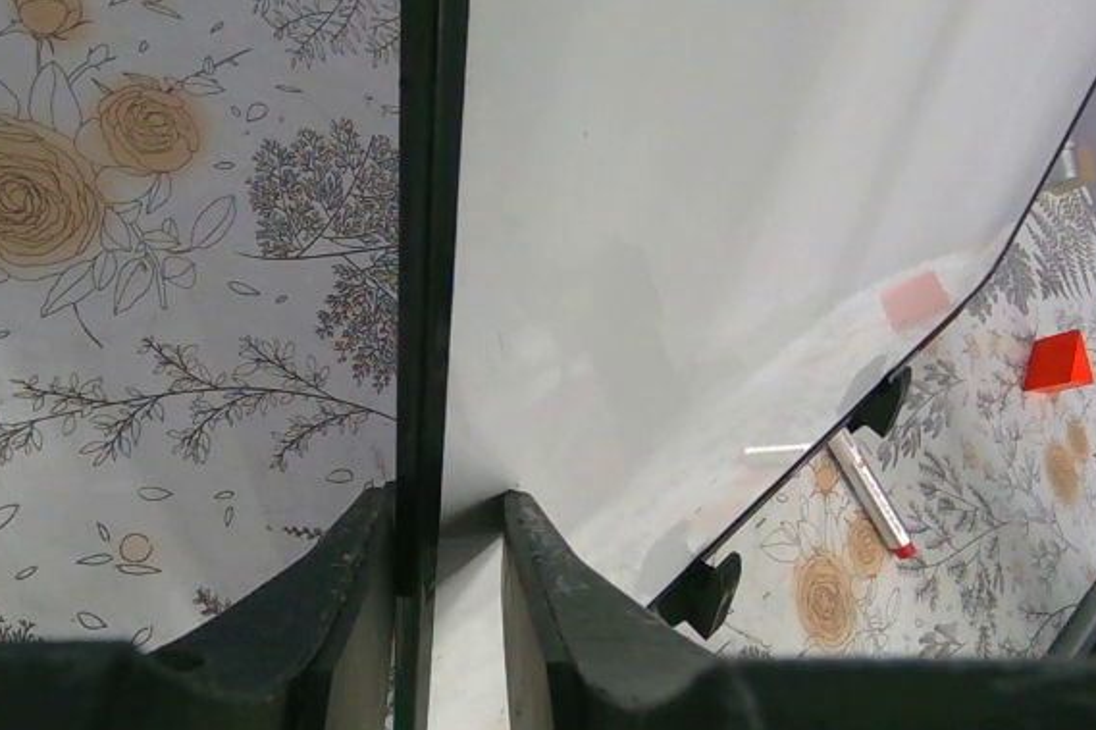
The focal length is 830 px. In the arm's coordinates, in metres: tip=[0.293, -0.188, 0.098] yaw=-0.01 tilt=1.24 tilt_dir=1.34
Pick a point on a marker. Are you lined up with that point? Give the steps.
Marker: at (888, 513)
Going straight down, the gripper lands at: (446, 509)
Error right in the image ≈ 0.285 m
Error up in the image ≈ 0.039 m
Image right, in the arm's axes = (cos(yaw), sin(yaw)) = (cos(-0.01), sin(-0.01)) = (1.000, -0.010)
Image up, in the arm's axes = (-sin(yaw), cos(yaw)) = (0.010, 1.000)
Move = error right × image right + error up × image up = 0.285 × (1.000, -0.010) + 0.039 × (0.010, 1.000) = (0.285, 0.036) m
Target = tip + move = (0.293, -0.188) + (0.285, 0.036) = (0.578, -0.152) m
Distance to move = √(0.285² + 0.036²) = 0.287 m
Lined up (within 0.02 m)? 0.287 ≥ 0.02, so no
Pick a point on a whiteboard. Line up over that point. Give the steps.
Whiteboard: at (769, 108)
Going straight down, the gripper lands at: (446, 509)
Error right in the image ≈ 0.037 m
Error up in the image ≈ 0.069 m
Image right, in the arm's axes = (cos(yaw), sin(yaw)) = (cos(-0.01), sin(-0.01)) = (1.000, -0.010)
Image up, in the arm's axes = (-sin(yaw), cos(yaw)) = (0.010, 1.000)
Move = error right × image right + error up × image up = 0.037 × (1.000, -0.010) + 0.069 × (0.010, 1.000) = (0.038, 0.069) m
Target = tip + move = (0.293, -0.188) + (0.038, 0.069) = (0.331, -0.119) m
Distance to move = √(0.038² + 0.069²) = 0.079 m
Lined up already (within 0.02 m)? 0.079 ≥ 0.02, so no
